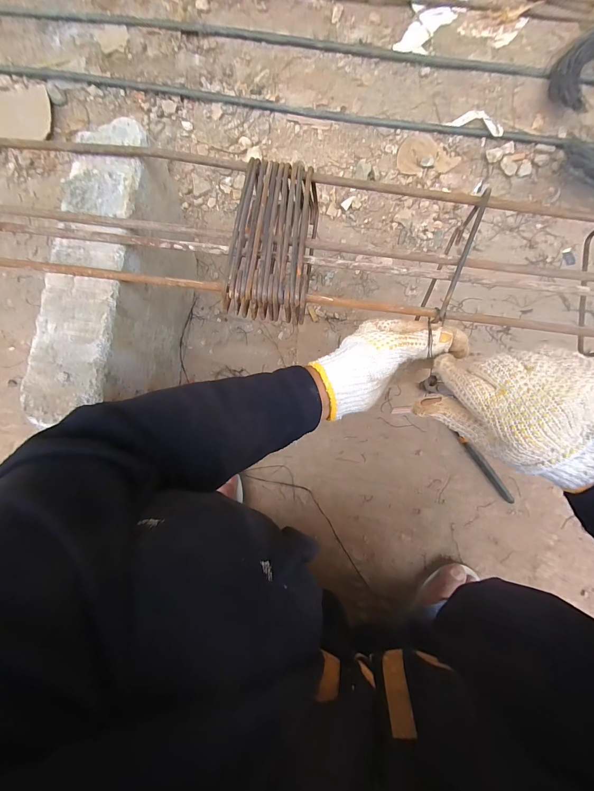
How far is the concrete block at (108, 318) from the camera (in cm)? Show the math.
Edge pixels: (124, 117), (59, 420)
Real size ≈ 40.8 cm
Size in the image = √((124 − 59)² + (420 − 117)²) = 310 px
Focal length ≈ 320 px
Distance from the camera = focal length × real size / size in the image = 320 × 40.8 / 310 = 42.1 cm
